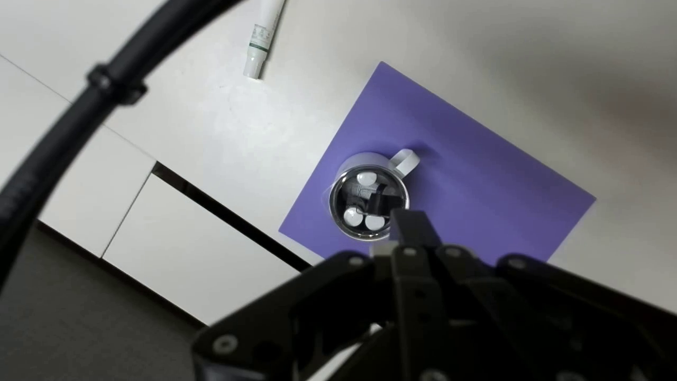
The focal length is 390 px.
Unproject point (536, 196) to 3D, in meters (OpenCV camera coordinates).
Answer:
(0.250, 0.005, 0.495)

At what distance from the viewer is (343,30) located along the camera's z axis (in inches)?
18.10

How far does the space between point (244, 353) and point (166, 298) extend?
21.68 inches

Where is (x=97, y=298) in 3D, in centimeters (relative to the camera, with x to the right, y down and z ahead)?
(-33.1, 14.5, 52.8)

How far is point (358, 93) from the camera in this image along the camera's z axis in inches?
18.76

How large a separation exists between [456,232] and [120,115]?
0.47 metres

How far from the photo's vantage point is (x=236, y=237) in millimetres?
538

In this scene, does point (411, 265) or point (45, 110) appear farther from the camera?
point (45, 110)

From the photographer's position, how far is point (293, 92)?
48.1 cm

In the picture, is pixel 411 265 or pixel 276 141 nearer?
pixel 411 265

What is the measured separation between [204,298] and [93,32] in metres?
0.38

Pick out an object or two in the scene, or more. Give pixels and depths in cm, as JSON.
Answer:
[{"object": "lid", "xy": [365, 198], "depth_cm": 42.3}]

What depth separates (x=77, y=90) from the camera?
498 millimetres

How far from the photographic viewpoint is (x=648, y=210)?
1.614 feet

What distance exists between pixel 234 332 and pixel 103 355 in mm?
505

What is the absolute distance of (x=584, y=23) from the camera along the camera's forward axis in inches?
17.46

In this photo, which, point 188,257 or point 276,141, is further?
point 188,257

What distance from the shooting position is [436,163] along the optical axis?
492mm
